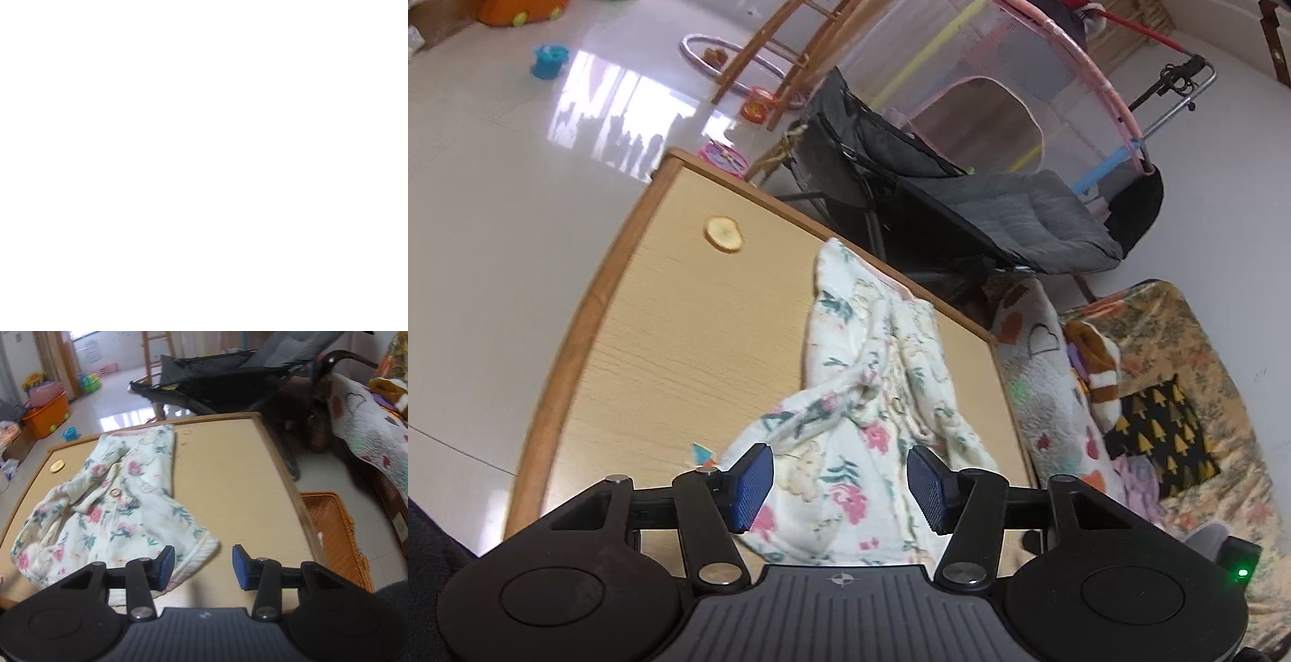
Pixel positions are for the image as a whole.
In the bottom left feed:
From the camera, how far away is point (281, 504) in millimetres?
249

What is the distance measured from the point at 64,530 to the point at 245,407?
2.228ft

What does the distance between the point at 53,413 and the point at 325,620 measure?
2.37 meters

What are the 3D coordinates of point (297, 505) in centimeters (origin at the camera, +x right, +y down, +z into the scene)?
(11.5, 1.1, 24.4)

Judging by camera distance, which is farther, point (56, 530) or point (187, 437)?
point (187, 437)

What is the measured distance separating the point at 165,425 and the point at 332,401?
0.90 metres

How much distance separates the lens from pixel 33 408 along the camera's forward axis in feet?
4.87

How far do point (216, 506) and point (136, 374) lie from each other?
3.19 meters

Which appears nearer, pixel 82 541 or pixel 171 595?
pixel 171 595

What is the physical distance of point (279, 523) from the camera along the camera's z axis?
0.23 metres

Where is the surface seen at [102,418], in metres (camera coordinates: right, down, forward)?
(-0.920, -0.709, 1.671)

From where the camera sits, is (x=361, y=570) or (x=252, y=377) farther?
(x=252, y=377)

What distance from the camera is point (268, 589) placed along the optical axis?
0.07 meters

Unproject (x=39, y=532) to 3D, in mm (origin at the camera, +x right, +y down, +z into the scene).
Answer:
(-231, 50, 228)

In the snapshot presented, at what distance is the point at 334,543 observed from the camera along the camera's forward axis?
0.60 metres

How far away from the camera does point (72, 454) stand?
15.21 inches

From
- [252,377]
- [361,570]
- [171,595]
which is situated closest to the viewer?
[171,595]

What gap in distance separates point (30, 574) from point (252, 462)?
1.161ft

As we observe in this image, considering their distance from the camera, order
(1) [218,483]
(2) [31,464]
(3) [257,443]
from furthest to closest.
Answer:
(2) [31,464] → (3) [257,443] → (1) [218,483]

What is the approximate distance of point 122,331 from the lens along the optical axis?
8.997 ft

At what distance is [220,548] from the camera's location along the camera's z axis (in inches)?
8.52

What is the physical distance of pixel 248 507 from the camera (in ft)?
0.82

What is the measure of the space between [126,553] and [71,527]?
0.315 feet
